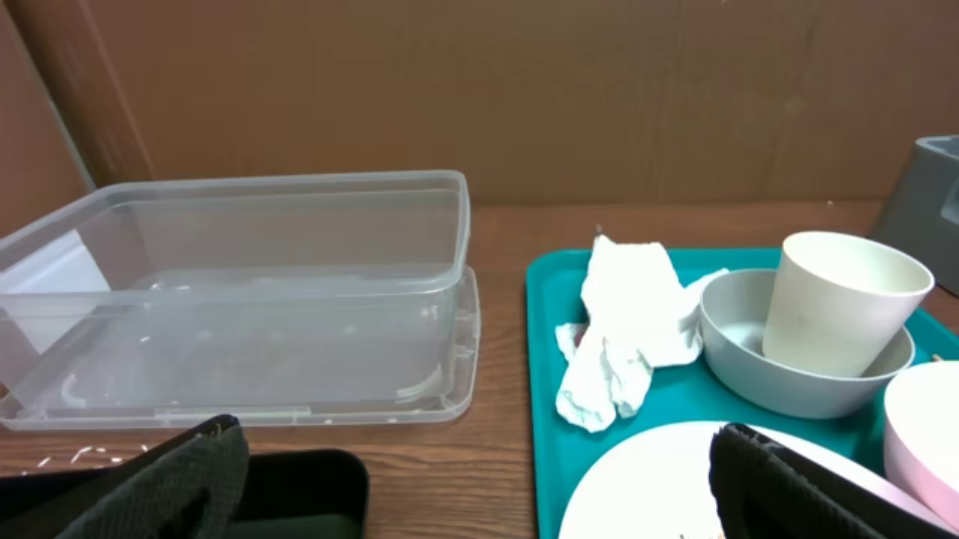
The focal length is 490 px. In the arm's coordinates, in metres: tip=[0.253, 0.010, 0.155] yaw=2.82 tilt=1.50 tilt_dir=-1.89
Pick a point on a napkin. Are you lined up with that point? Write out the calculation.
Napkin: at (640, 337)
Spot straight below the gripper: below the image
Offset right in the image ≈ 0.103 m
Offset up in the image ≈ 0.196 m
Image right, in the arm's axes = (cos(yaw), sin(yaw)) = (cos(2.82), sin(2.82)) = (-0.949, 0.316)
Image up, in the arm's axes = (-sin(yaw), cos(yaw)) = (-0.316, -0.949)
Move = offset right · image right + offset up · image up = 0.103 · (-0.949, 0.316) + 0.196 · (-0.316, -0.949) = (-0.160, -0.153) m
New position = tip + move = (0.253, 0.010) + (-0.160, -0.153) = (0.093, -0.143) m
Length of the move = √((-0.160)² + (-0.153)²) = 0.221 m
Lined up (within 0.02 m)? 0.221 ≥ 0.02, so no
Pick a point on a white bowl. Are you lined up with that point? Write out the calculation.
White bowl: at (907, 458)
Spot straight below the gripper: below the image
Offset right in the image ≈ 0.203 m
Offset up in the image ≈ 0.092 m
Image right, in the arm's axes = (cos(yaw), sin(yaw)) = (cos(2.82), sin(2.82)) = (-0.949, 0.316)
Image up, in the arm's axes = (-sin(yaw), cos(yaw)) = (-0.316, -0.949)
Move = offset right · image right + offset up · image up = 0.203 · (-0.949, 0.316) + 0.092 · (-0.316, -0.949) = (-0.222, -0.023) m
New position = tip + move = (0.253, 0.010) + (-0.222, -0.023) = (0.031, -0.013) m
Length of the move = √((-0.222)² + (-0.023)²) = 0.223 m
Lined up (within 0.02 m)? 0.223 ≥ 0.02, so no
